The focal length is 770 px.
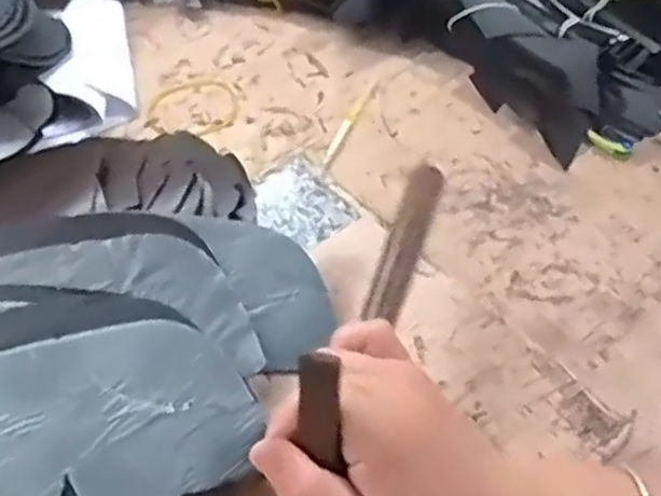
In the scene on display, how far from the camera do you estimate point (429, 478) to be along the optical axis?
32.8 centimetres

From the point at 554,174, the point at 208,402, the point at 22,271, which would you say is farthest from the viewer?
the point at 554,174

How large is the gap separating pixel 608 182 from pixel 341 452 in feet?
1.181

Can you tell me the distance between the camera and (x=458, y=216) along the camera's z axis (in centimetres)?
57.3

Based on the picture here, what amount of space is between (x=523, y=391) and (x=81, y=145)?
0.358 metres

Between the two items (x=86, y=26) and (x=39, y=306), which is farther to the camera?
(x=86, y=26)

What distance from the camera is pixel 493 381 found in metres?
0.459

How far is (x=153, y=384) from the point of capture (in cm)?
42.2

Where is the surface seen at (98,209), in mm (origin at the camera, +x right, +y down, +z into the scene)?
(-145, -26, 491)

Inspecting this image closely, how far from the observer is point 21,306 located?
0.453 m

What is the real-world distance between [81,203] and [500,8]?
0.409 metres

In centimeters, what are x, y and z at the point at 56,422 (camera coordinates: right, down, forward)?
(-13.9, 8.6, 41.5)

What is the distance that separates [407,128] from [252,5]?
22.1cm

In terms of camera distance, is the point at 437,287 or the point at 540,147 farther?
the point at 540,147

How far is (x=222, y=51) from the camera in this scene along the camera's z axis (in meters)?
0.705

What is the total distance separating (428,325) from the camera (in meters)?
0.489

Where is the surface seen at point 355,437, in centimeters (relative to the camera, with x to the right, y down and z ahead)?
(1.0, 7.4, 32.4)

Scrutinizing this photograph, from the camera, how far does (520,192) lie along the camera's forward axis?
590mm

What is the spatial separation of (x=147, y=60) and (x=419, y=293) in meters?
0.344

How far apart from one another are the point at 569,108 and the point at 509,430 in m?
0.299

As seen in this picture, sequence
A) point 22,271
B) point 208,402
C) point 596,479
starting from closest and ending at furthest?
point 596,479, point 208,402, point 22,271

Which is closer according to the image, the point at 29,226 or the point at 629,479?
the point at 629,479

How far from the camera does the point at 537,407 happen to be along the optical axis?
45.2 cm
